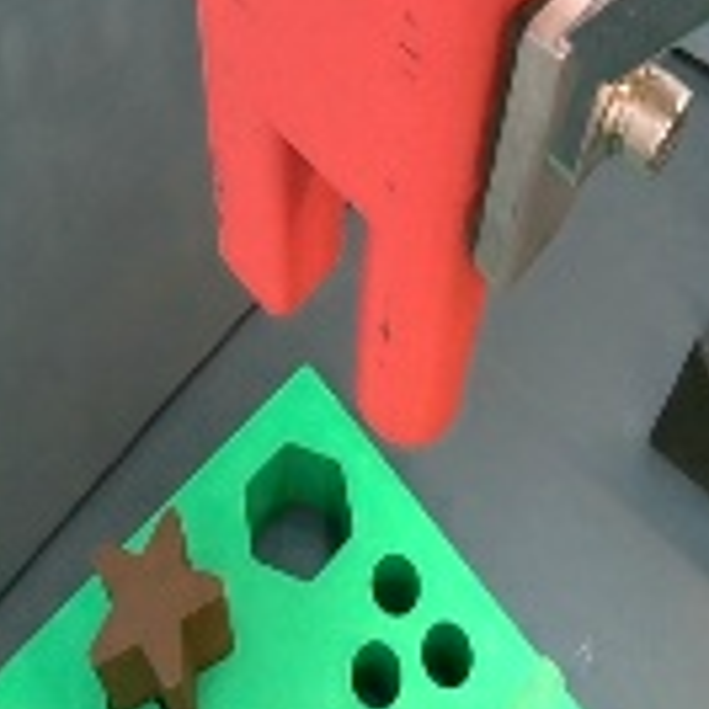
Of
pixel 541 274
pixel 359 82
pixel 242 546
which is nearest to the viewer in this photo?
pixel 359 82

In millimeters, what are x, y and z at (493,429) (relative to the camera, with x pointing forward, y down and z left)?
(478, 30, -77)

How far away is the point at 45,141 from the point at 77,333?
0.253 feet

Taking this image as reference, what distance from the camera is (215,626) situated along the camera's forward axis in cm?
34.5

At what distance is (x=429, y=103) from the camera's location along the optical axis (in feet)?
0.41

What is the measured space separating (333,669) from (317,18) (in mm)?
276

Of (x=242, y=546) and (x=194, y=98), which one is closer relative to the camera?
(x=242, y=546)

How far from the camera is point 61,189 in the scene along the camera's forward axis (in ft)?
1.40

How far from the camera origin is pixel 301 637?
37.4cm

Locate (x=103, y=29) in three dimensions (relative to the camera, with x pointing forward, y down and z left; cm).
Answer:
(43.3, -13.1, 13.5)

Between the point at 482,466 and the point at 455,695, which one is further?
the point at 482,466

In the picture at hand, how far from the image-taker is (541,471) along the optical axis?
18.43 inches

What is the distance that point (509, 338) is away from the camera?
503 millimetres

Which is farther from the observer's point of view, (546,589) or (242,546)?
(546,589)

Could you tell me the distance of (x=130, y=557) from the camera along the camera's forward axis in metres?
0.33

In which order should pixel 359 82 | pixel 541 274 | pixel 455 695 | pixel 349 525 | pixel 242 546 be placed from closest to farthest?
1. pixel 359 82
2. pixel 455 695
3. pixel 242 546
4. pixel 349 525
5. pixel 541 274

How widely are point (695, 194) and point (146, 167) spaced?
354 mm

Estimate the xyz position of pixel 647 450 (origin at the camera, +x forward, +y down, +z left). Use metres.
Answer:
(0.475, 0.039, -0.162)

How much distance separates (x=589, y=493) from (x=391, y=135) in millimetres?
358

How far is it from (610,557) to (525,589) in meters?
0.05

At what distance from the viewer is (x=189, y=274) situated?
1.547ft

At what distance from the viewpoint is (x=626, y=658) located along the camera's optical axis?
428 millimetres

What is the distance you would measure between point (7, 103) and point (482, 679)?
305mm
